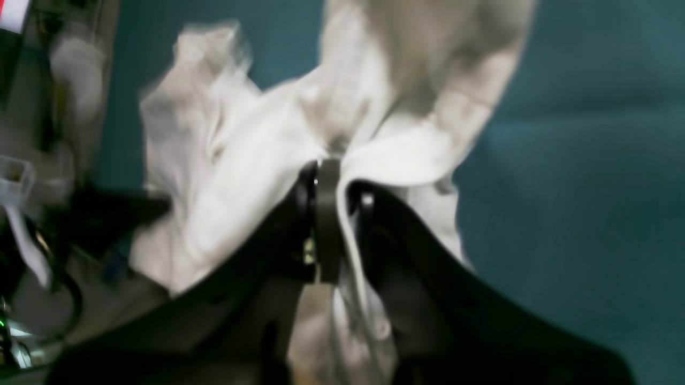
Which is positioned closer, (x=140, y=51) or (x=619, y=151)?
(x=619, y=151)

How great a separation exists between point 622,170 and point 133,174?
53.4 cm

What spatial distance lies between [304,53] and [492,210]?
175mm

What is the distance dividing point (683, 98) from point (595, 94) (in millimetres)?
25

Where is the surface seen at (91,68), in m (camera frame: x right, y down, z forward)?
(-0.570, -0.283, 0.656)

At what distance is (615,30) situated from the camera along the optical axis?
11.3 centimetres

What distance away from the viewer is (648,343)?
0.103 m

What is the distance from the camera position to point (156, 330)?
1.91 inches

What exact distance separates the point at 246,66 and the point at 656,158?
26.9cm

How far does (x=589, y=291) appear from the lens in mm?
114

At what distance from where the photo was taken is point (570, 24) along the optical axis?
12.1cm

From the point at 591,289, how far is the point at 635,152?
5.4 centimetres

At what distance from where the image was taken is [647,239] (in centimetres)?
10.4

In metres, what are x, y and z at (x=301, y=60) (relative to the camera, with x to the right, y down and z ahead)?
(-0.032, -0.102, 0.226)

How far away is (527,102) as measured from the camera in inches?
5.06

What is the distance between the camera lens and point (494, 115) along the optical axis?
132mm

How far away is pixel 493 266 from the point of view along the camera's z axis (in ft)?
0.440

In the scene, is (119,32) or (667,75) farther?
(119,32)

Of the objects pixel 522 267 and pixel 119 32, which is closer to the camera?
pixel 522 267

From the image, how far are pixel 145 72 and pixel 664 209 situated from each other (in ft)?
1.884

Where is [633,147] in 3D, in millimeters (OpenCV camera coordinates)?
(108, -17, 107)
